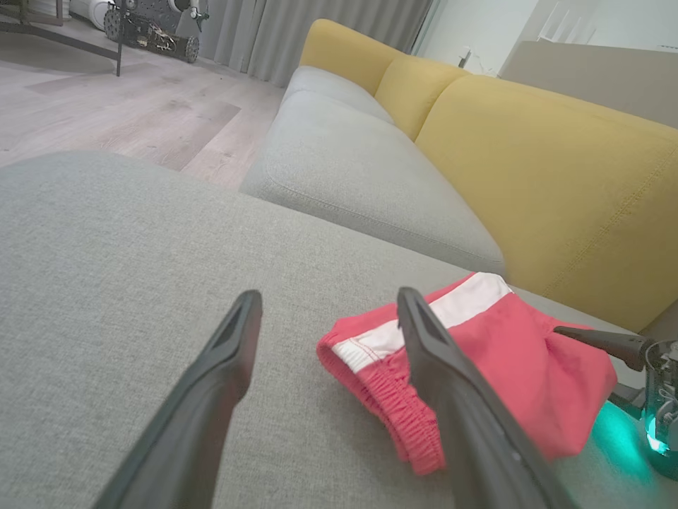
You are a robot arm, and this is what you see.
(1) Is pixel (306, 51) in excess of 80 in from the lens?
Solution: Yes
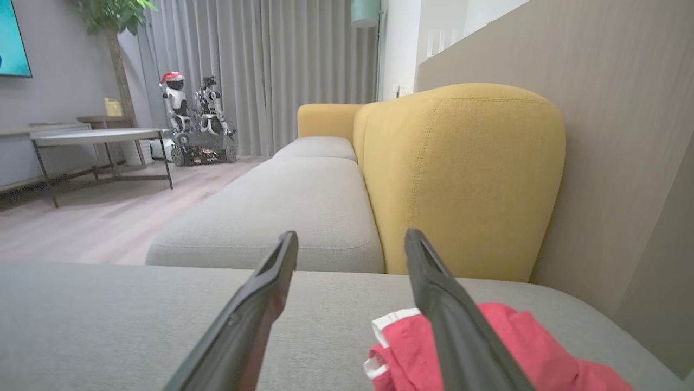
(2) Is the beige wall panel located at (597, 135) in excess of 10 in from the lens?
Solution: Yes
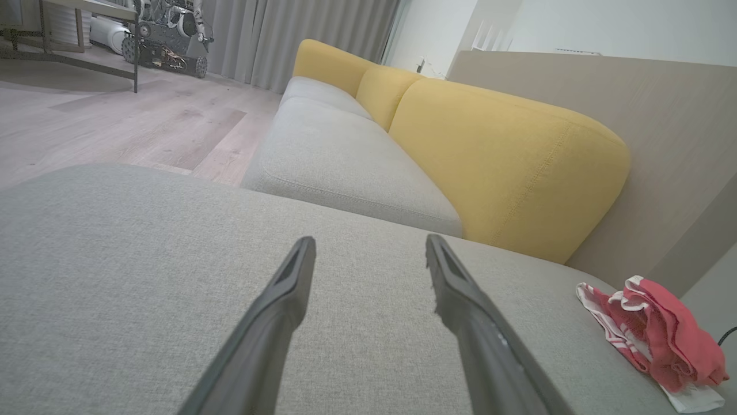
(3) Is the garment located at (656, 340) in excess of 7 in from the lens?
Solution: Yes
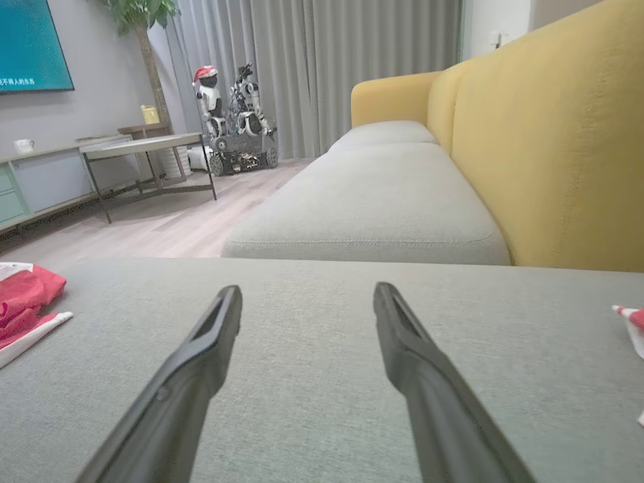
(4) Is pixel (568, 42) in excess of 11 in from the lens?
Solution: Yes
